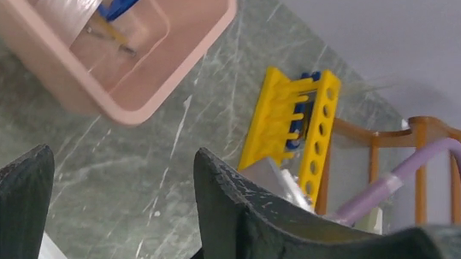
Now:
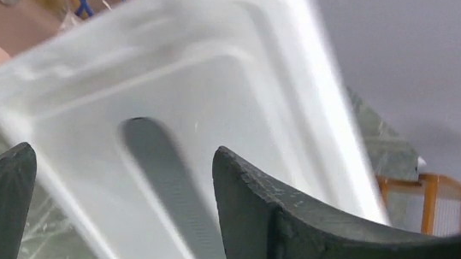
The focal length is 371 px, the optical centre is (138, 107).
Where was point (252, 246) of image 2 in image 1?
on the gripper
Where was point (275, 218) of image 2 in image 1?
on the gripper
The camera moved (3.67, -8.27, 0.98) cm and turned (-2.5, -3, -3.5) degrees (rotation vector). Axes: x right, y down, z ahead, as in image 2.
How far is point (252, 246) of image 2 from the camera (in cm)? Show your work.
Same point in image 1: it moves with the camera, so can't triangulate
Estimated depth ≈ 9.7 cm
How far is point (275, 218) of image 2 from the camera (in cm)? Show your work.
Same point in image 1: it moves with the camera, so can't triangulate
Estimated depth ≈ 8.2 cm
